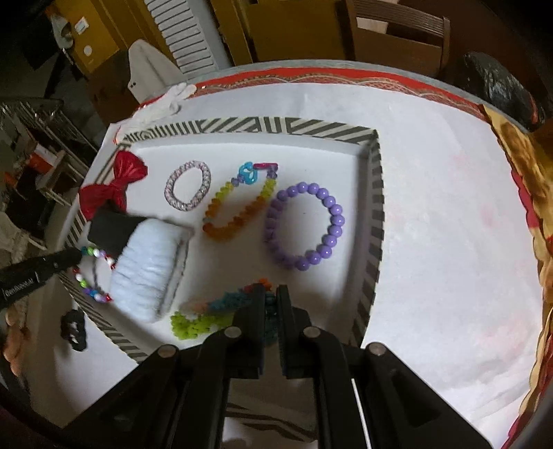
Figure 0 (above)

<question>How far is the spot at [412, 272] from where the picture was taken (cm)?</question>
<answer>13.3</answer>
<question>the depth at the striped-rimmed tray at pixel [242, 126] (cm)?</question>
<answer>19.1</answer>
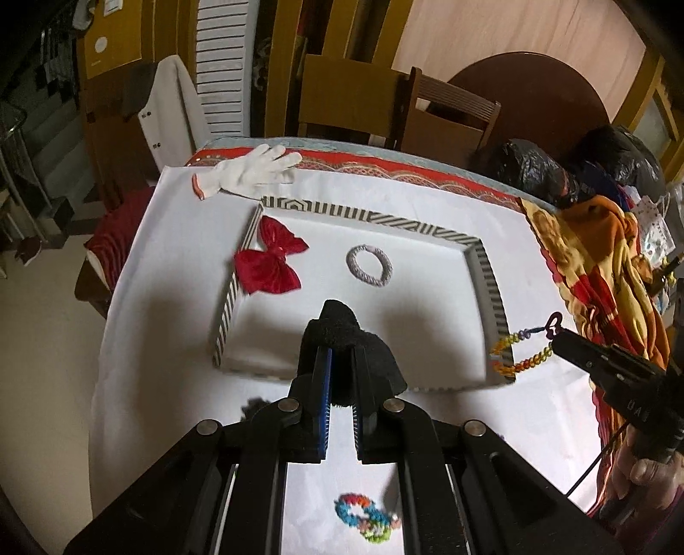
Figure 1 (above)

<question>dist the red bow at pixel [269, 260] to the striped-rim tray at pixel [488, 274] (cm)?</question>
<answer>29.9</answer>
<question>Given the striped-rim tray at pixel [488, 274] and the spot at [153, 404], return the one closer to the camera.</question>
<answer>spot at [153, 404]</answer>
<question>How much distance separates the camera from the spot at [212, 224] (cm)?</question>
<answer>32.9</answer>
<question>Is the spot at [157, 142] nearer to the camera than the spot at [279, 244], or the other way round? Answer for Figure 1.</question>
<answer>spot at [279, 244]</answer>
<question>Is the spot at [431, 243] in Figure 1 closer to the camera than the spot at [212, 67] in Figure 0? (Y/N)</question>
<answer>Y</answer>
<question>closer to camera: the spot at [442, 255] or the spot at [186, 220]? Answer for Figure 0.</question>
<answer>spot at [442, 255]</answer>
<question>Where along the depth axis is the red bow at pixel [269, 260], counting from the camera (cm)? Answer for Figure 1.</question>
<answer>28.4</answer>
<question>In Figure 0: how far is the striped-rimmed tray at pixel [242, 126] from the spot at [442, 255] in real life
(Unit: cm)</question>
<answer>22.0</answer>
